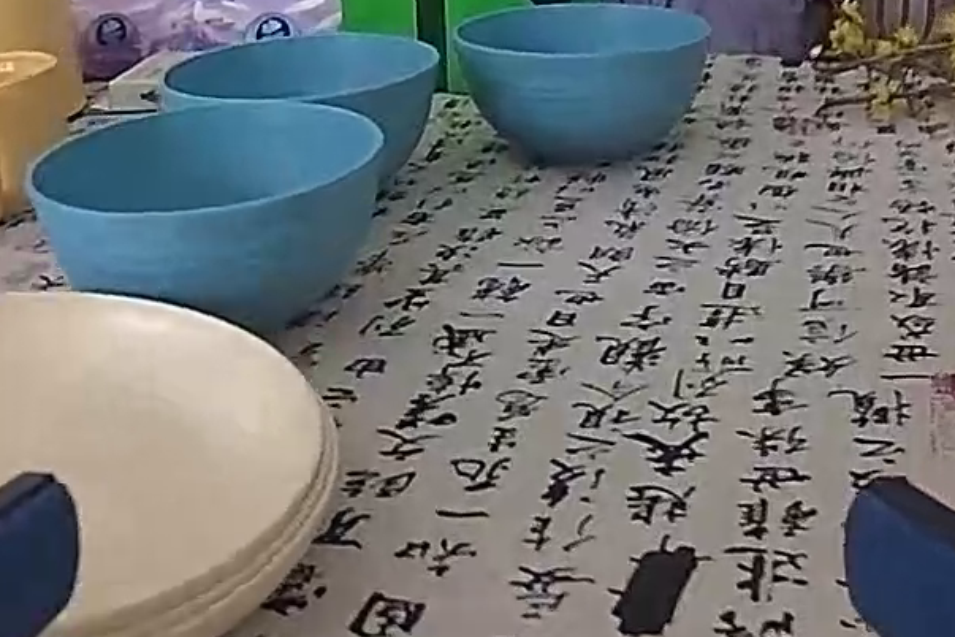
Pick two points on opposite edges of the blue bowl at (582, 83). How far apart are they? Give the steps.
True size ~ 12.8 cm
Edge pixels: (466, 83), (699, 83)
Size in the image = 699 - 466 = 233 px
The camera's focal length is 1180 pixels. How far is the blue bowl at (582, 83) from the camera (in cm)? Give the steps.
Distance from the camera = focal length * true size / size in the image = 1180 * 12.8 / 233 = 64.8 cm
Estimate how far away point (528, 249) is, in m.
0.556
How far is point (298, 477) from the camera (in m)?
0.336
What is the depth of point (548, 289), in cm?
51.2
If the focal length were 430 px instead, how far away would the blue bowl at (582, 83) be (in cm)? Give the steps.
Distance from the camera = focal length * true size / size in the image = 430 * 12.8 / 233 = 23.6 cm
